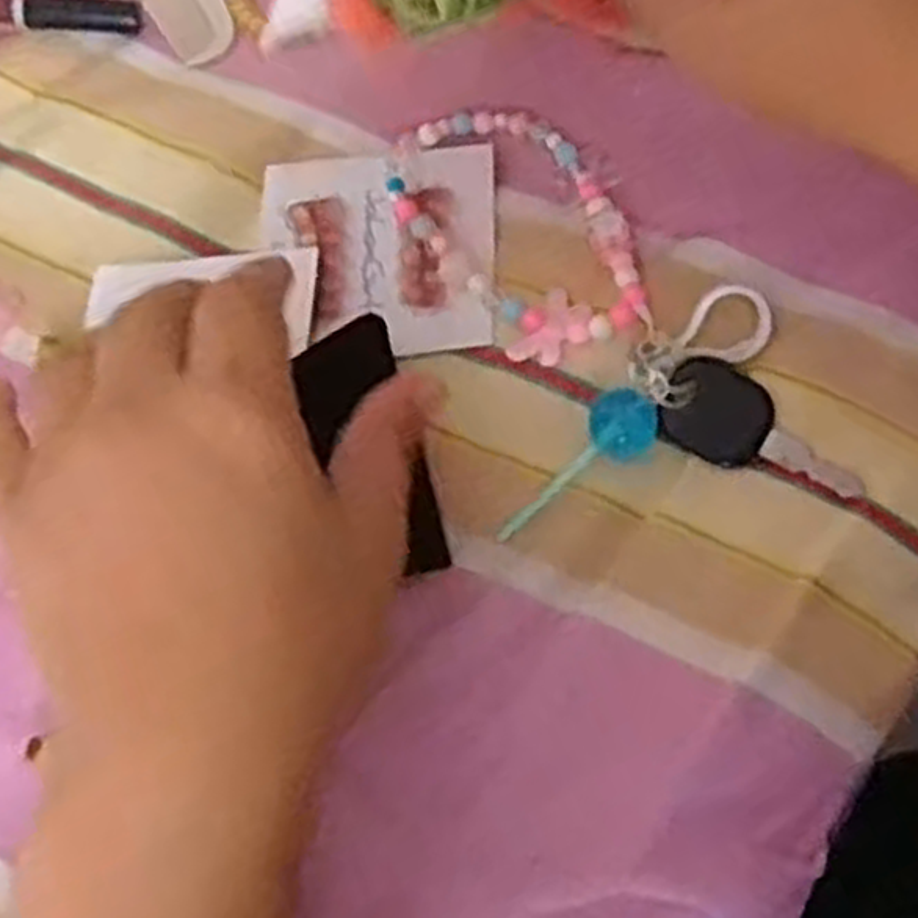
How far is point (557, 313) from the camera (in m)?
0.38
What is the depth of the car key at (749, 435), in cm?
35.0
